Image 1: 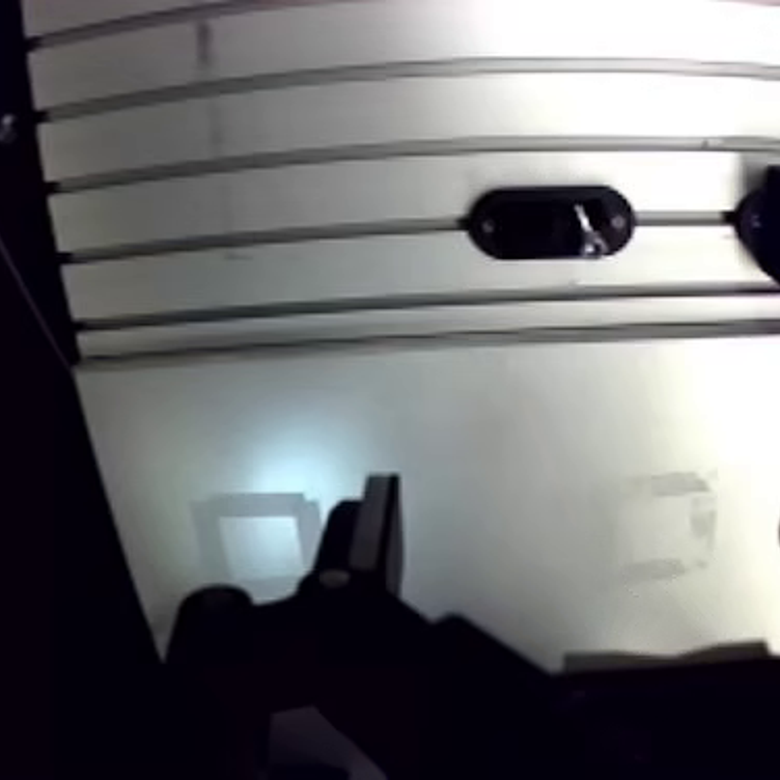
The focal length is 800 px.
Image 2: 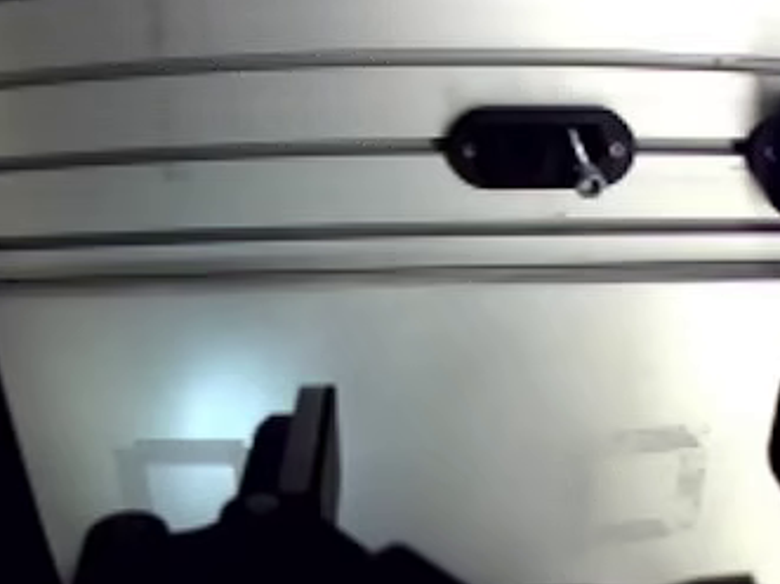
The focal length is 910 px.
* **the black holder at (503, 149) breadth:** 4cm
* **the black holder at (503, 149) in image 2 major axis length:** 11cm
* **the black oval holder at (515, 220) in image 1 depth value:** 48cm
